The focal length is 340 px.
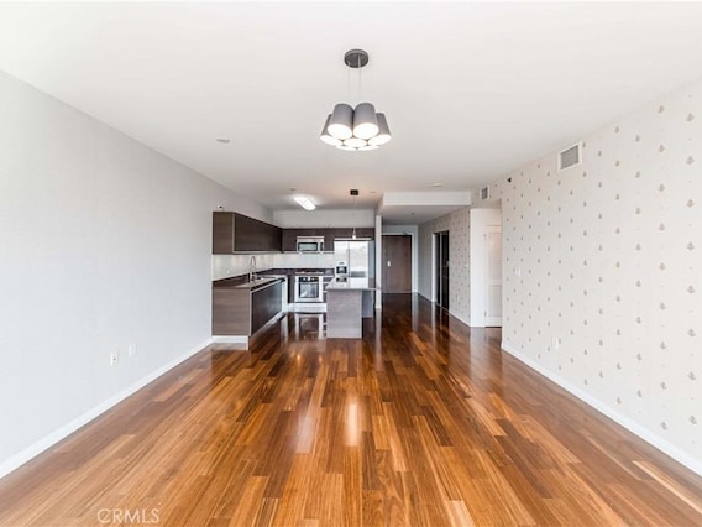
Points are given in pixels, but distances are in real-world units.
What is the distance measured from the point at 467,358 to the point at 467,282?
87.2 inches

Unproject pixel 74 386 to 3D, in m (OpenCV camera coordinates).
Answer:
(-2.17, 0.97, 2.66)

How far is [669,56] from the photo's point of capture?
6.37ft

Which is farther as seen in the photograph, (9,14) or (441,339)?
(441,339)

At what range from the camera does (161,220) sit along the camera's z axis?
383 centimetres

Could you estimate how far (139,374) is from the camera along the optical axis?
11.3 feet

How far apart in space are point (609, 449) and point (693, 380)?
28.3 inches

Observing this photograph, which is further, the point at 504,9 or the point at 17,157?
the point at 17,157

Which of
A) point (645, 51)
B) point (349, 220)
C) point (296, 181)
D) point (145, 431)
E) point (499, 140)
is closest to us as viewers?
point (645, 51)

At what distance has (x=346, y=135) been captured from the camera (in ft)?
6.81

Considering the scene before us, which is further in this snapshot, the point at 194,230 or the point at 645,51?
the point at 194,230

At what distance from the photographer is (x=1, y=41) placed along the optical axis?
72.8 inches

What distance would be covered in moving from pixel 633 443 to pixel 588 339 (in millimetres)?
943

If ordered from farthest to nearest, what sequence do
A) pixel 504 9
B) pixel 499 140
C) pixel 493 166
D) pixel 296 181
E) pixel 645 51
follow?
1. pixel 296 181
2. pixel 493 166
3. pixel 499 140
4. pixel 645 51
5. pixel 504 9

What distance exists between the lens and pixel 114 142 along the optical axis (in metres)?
3.10

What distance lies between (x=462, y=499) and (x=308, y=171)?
397 cm

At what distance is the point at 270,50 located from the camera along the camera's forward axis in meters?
1.90

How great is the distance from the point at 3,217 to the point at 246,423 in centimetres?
216

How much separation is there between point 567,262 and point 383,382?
2.30m

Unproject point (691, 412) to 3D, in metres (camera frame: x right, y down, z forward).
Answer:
(2.25, 0.98, 2.19)

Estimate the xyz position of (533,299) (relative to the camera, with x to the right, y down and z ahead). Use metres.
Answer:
(2.28, 0.46, 4.17)

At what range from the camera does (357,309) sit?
5.59 metres

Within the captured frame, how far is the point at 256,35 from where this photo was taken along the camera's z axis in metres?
1.78
